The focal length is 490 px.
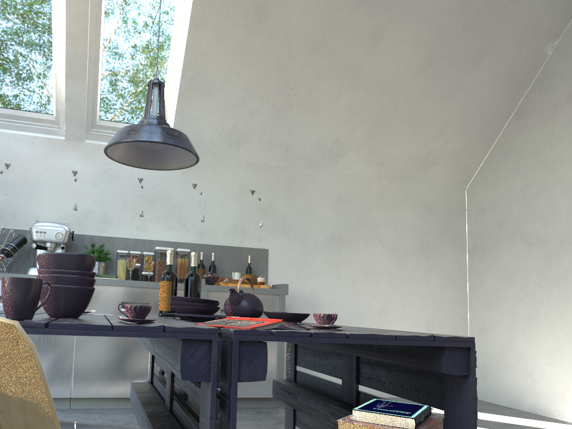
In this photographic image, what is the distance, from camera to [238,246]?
4896 mm

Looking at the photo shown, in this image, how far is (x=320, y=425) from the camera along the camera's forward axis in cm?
241

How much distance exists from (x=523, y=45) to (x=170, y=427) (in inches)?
194

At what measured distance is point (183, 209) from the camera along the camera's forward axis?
476 centimetres

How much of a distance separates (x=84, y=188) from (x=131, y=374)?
1784 millimetres

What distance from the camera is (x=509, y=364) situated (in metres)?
5.16

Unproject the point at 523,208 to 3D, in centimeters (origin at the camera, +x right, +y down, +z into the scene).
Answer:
(235, -5, 526)

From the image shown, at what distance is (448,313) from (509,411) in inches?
46.5

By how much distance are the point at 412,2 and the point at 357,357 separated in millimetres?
3499

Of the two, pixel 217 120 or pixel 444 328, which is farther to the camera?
pixel 444 328

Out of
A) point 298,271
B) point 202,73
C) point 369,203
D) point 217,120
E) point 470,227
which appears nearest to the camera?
point 202,73

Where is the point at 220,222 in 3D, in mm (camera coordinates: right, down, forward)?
(-654, 83, 4870)

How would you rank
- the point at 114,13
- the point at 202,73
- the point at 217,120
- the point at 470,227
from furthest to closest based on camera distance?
the point at 470,227 > the point at 217,120 > the point at 202,73 > the point at 114,13

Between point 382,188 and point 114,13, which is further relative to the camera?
point 382,188

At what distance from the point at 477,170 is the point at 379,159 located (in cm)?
122

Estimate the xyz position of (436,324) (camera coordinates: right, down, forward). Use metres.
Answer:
(1.63, 1.22, 5.58)

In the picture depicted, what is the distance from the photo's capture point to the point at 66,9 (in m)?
3.85

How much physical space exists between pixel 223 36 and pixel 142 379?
2.96 meters

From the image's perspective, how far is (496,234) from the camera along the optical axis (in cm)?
553

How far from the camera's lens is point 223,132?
4832mm

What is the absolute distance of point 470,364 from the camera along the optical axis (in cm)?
154

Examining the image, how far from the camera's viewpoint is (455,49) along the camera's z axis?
4.93 meters
